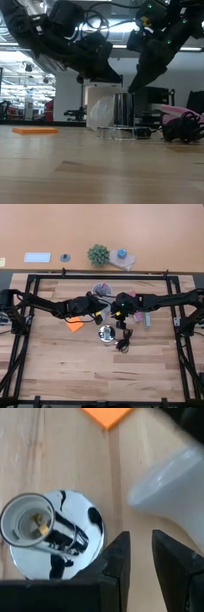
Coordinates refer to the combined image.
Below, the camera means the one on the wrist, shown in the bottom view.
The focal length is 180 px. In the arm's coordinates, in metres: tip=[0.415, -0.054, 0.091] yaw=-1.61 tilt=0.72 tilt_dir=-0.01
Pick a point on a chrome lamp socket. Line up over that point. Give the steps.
Chrome lamp socket: at (34, 523)
Spot straight below the gripper: (136, 557)
Error right in the picture ≈ -0.085 m
Error up in the picture ≈ 0.020 m
Picture right, in the arm's axes = (cos(yaw), sin(yaw)) = (cos(-1.61), sin(-1.61)) = (-0.039, -0.999)
Picture up, in the arm's axes = (-sin(yaw), cos(yaw)) = (0.999, -0.039)
Move = error right * picture right + error up * picture up = -0.085 * (-0.039, -0.999) + 0.020 * (0.999, -0.039) = (0.023, 0.084) m
Target = tip + move = (0.415, -0.054) + (0.023, 0.084) = (0.438, 0.030) m
Length of the move = sqrt(0.023^2 + 0.084^2) = 0.087 m
Lined up already (within 0.02 m)? 0.087 >= 0.02, so no
